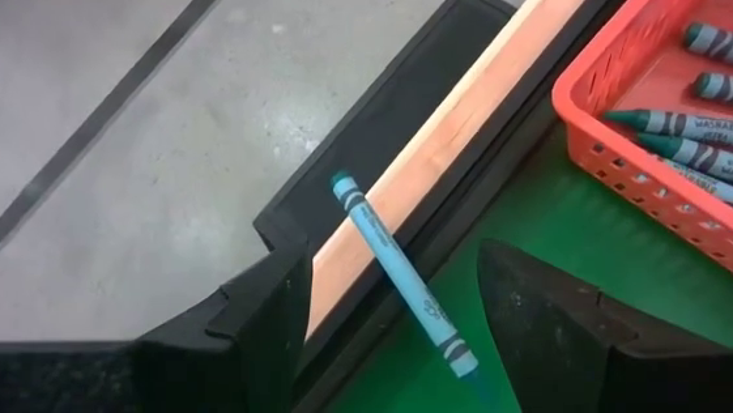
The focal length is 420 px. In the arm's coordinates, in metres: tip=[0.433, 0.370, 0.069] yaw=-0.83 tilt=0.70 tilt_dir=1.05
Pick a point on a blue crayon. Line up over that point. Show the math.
Blue crayon: pixel (396, 268)
Spot straight below the gripper: (415, 271)
Error right in the image ≈ -0.006 m
Error up in the image ≈ 0.001 m
Image right, in the arm's axes = (cos(yaw), sin(yaw)) = (cos(-0.83), sin(-0.83)) = (0.675, -0.738)
Image up, in the arm's axes = (-sin(yaw), cos(yaw)) = (0.738, 0.675)
Move = error right · image right + error up · image up = -0.006 · (0.675, -0.738) + 0.001 · (0.738, 0.675) = (-0.003, 0.005) m
New position = tip + move = (0.433, 0.370) + (-0.003, 0.005) = (0.430, 0.375) m
Length of the move = √((-0.003)² + 0.005²) = 0.006 m
Lined up before moving (within 0.02 m)? 0.006 < 0.02, so yes
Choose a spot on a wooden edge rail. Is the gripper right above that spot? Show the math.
Wooden edge rail: pixel (460, 113)
Spot straight below the gripper: (415, 271)
Error right in the image ≈ 0.020 m
Error up in the image ≈ 0.068 m
Image right, in the arm's axes = (cos(yaw), sin(yaw)) = (cos(-0.83), sin(-0.83)) = (0.675, -0.738)
Image up, in the arm's axes = (-sin(yaw), cos(yaw)) = (0.738, 0.675)
Move = error right · image right + error up · image up = 0.020 · (0.675, -0.738) + 0.068 · (0.738, 0.675) = (0.064, 0.031) m
New position = tip + move = (0.433, 0.370) + (0.064, 0.031) = (0.497, 0.401) m
Length of the move = √(0.064² + 0.031²) = 0.071 m
Lined up (within 0.02 m)? 0.071 ≥ 0.02, so no
